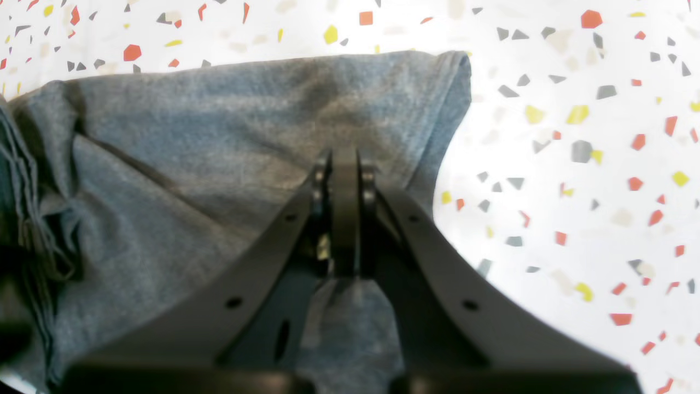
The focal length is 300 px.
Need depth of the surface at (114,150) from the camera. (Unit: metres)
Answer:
0.207 m
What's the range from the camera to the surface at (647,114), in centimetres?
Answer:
18.1 cm
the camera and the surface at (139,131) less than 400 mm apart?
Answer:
Yes
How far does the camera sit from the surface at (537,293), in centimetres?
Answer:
18.7 cm
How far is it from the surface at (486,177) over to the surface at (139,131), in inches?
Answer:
9.1 in
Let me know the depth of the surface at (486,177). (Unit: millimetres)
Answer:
190 mm
